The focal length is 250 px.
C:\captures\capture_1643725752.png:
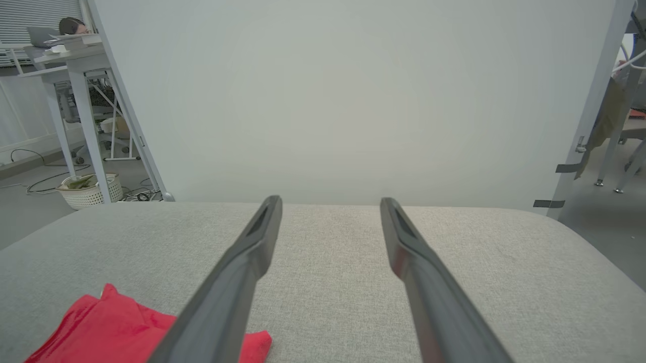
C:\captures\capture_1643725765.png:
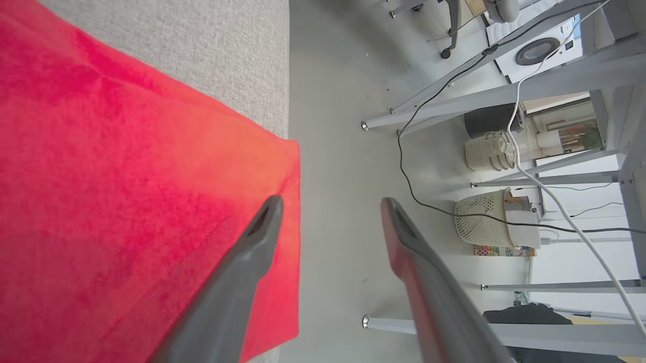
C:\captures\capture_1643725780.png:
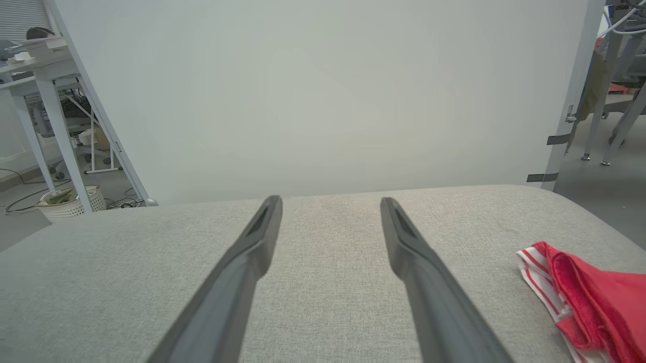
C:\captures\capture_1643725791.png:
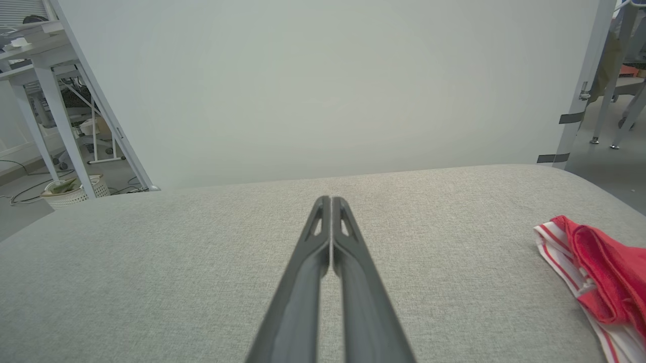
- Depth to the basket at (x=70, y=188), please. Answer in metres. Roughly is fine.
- 1.39 m
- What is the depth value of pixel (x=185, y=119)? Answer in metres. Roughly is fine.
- 0.69 m
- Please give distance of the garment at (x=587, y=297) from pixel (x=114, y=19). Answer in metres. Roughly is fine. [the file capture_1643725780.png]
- 0.95 m
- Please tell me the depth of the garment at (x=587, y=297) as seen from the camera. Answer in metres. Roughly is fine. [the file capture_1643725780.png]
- 0.18 m
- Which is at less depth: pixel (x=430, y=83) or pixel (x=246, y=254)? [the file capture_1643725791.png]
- Pixel (x=246, y=254)
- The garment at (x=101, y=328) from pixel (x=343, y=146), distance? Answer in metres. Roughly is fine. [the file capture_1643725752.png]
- 0.55 m
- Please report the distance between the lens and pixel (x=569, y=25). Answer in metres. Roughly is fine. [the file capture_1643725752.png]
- 0.42 m
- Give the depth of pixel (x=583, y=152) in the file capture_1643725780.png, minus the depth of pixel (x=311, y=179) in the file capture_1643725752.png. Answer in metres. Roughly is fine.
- 0.61 m
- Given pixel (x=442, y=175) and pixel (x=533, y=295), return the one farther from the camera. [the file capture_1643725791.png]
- Pixel (x=442, y=175)
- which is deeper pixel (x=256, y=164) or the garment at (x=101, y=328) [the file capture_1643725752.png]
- Pixel (x=256, y=164)
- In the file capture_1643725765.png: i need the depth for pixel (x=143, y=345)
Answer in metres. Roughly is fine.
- 0.12 m
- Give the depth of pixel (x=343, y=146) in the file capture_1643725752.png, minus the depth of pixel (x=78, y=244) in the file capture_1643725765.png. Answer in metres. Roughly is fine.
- 0.54 m
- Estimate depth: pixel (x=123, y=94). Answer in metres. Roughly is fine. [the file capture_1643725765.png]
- 0.13 m
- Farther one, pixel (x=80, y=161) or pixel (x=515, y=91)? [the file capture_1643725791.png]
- Pixel (x=80, y=161)
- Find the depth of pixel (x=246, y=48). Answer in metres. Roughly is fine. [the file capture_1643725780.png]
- 0.56 m
